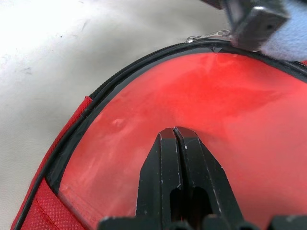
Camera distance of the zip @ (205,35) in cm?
It's 13.1 cm away.
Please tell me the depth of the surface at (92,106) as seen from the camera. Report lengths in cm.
Roughly 11.2 cm.
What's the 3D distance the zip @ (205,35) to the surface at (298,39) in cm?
It's about 5.5 cm.
